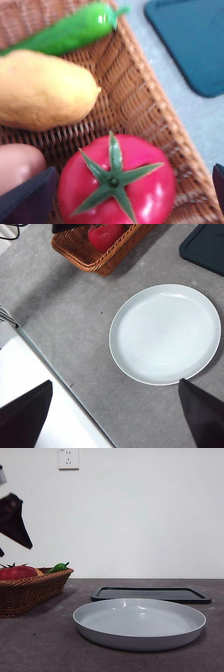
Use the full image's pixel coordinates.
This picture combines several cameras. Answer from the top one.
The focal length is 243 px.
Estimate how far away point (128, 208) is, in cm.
14.6
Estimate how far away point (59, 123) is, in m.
0.199
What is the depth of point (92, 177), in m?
0.153
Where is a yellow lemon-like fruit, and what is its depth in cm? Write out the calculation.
Position in the image: (35, 89)
Edge pixels: (28, 129), (43, 54)
Size in the image = √((43 - 28)² + (129 - 54)²) = 76 px
Actual size ≈ 6.2 cm
Distance = focal length · actual size / size in the image = 243 · 6.2 / 76 = 19.8 cm
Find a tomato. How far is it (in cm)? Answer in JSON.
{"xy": [116, 188], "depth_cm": 15.0}
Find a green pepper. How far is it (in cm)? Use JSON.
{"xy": [64, 34], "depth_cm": 22.2}
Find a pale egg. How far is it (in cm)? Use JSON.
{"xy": [0, 171], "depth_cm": 17.0}
